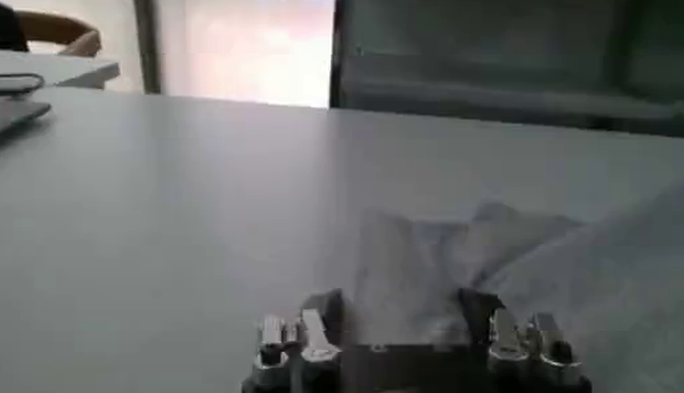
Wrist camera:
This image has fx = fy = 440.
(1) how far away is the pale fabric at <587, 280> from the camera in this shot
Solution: 24.7 centimetres.
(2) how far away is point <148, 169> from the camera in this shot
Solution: 36.7 centimetres.
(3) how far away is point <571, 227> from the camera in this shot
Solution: 30.9 centimetres.
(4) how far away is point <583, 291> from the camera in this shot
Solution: 23.9 centimetres.
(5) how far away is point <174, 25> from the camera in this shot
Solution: 162.5 centimetres.
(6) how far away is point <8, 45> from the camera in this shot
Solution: 145.1 centimetres.
